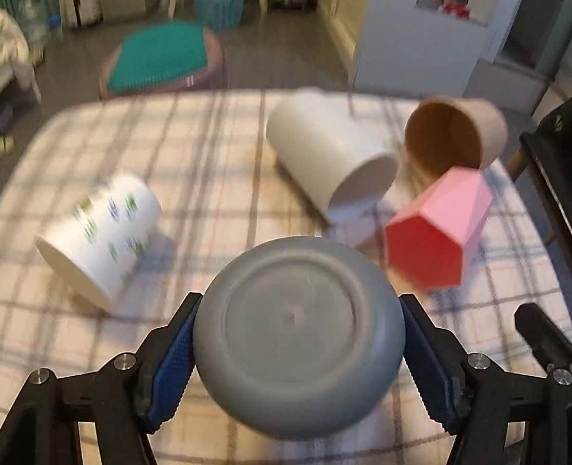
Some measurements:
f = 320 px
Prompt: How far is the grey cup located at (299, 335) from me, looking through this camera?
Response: 0.085 m.

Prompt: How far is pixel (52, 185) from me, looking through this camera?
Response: 0.265 m.

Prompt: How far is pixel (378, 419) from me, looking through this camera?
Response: 0.172 m.

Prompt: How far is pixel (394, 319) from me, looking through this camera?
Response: 0.087 m.

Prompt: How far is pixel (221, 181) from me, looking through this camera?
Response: 0.276 m.

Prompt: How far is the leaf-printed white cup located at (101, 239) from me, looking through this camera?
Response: 0.172 m.

